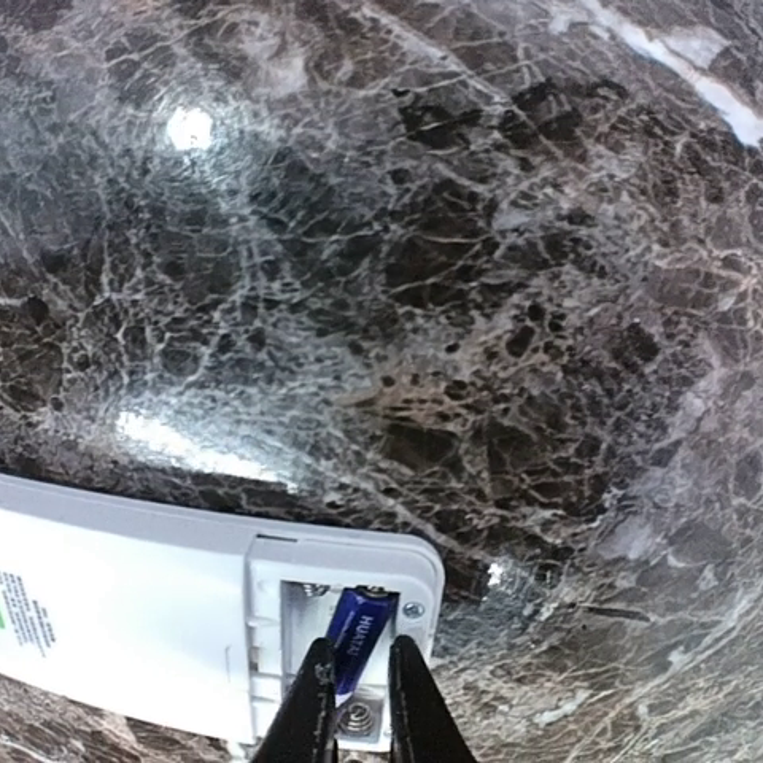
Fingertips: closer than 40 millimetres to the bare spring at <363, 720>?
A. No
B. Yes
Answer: B
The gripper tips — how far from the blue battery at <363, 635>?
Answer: 0.7 centimetres
